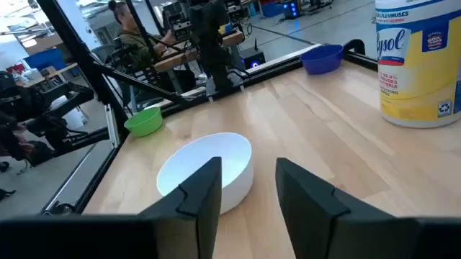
What distance along the pointing axis separates the jaws from the yellow label located at (x=418, y=60) (centimetres)? Number only.
=> 22.3
Tell me the distance from the viewpoint to the white bowl located at (x=232, y=164). [centimetres] Number only.
=> 40.7
Please state the horizontal and vertical adjustment that aligns the gripper's axis with the yellow label located at (x=418, y=60). [centimetres] Number only. Use signs: + is right and up.
=> [23.9, 3.3]
